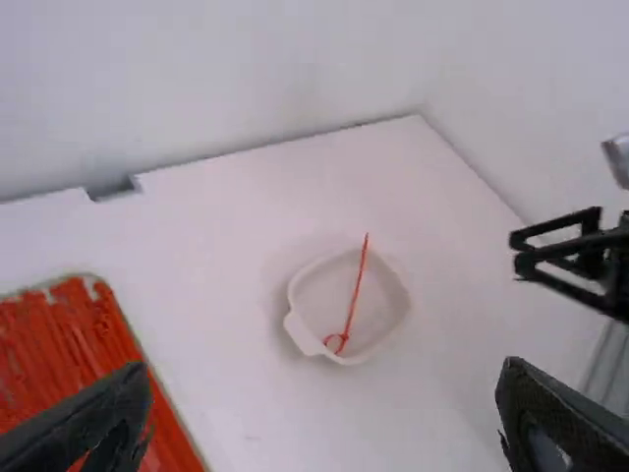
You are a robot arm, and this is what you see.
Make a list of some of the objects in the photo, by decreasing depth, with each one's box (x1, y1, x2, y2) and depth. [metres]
- white bowl: [284, 248, 412, 365]; 0.554 m
- red spoon: [323, 233, 369, 355]; 0.528 m

